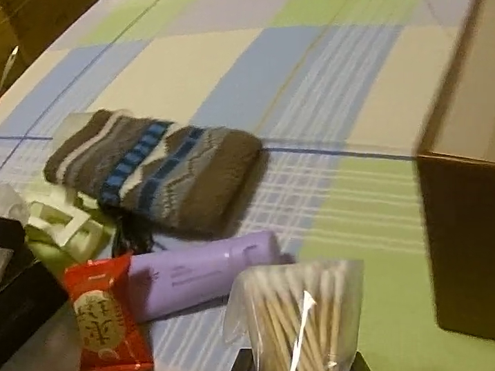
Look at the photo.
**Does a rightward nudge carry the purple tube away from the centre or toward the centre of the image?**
toward the centre

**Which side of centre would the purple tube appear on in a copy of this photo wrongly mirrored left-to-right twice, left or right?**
left

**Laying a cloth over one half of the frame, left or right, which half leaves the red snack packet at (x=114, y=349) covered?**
left

